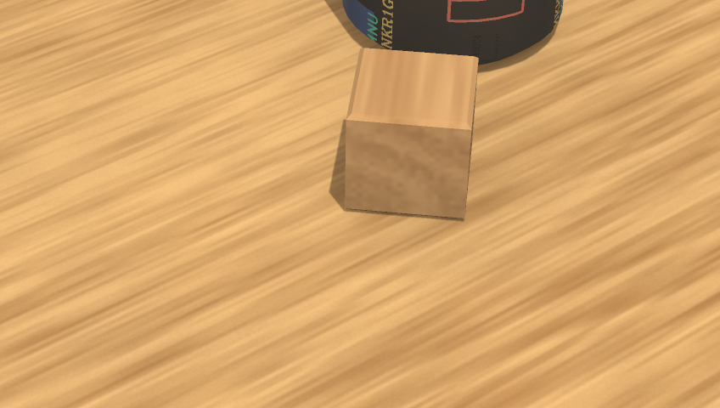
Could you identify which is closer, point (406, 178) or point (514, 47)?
point (406, 178)

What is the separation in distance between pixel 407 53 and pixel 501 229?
5.6cm

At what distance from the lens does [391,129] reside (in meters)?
0.433

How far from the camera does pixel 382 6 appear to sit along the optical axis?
49.6 centimetres

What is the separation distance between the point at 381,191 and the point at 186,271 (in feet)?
0.190

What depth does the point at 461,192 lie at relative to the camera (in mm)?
444

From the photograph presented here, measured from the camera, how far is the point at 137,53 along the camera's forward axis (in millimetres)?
511

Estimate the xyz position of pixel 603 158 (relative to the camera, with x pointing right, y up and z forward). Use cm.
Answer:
(7.1, 1.3, 47.3)

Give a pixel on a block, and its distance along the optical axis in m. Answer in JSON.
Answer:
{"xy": [410, 133], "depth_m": 0.433}

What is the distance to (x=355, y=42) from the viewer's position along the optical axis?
517 millimetres

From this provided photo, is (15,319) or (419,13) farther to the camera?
(419,13)

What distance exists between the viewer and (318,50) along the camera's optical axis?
51.3cm

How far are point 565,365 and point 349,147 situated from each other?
0.273 feet

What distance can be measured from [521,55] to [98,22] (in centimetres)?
13.6

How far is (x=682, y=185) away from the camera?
0.464 metres

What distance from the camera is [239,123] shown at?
484mm

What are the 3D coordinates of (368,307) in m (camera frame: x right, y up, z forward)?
(0.002, -0.027, 0.424)

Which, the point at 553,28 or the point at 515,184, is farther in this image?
the point at 553,28
